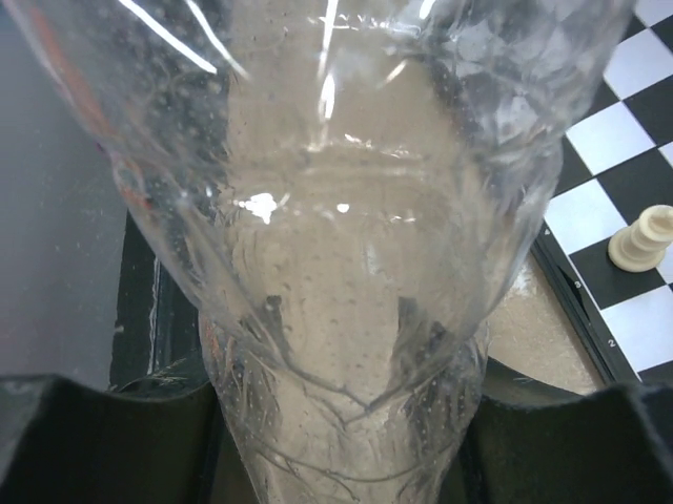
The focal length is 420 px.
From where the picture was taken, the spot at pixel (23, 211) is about 19.2 inches away.
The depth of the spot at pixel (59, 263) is 17.2 inches.
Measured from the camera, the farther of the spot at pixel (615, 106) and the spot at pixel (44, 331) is the spot at pixel (44, 331).
